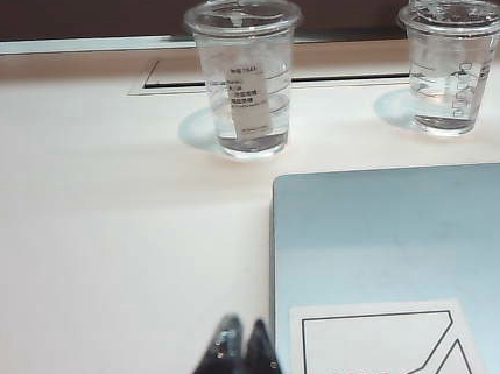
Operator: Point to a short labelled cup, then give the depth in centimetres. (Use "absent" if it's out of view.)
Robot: (244, 75), 42 centimeters
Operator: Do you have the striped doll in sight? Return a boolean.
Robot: False
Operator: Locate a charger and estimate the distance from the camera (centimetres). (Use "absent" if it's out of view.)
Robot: absent
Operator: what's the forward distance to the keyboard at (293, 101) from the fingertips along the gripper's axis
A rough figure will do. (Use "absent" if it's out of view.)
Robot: absent
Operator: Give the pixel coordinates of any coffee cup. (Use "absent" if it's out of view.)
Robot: (453, 63)
